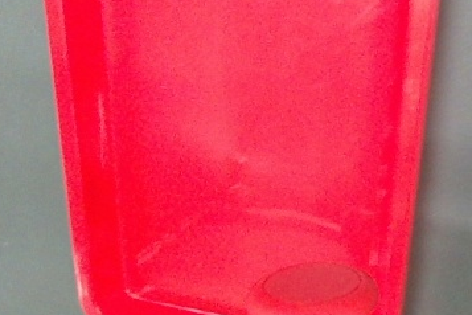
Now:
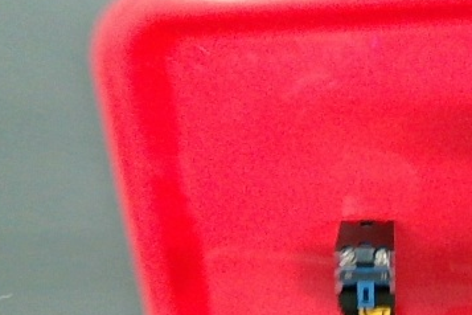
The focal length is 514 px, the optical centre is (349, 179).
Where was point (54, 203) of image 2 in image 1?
[15, 55]
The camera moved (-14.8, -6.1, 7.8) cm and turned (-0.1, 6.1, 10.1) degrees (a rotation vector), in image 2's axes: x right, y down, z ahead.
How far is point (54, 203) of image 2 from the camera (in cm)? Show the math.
Match in image 1: (15, 55)
Lens distortion: small
With the camera's turn undone = (15, 55) rotated by (0.1, -6.1, -10.1) degrees = (-88, 114)
Disparity in x = -88 - 54 = -142 px
Pixels from centre = -88 - 349 = -437 px
Depth = (focal length · move right - pixels from centre · move ahead) / disparity = (514 · (-14.8) - (-437) · 7.8) / (-142) = (-7607.2 - (-3408.6)) / (-142) = -4198.6 / (-142) = 29.6 cm
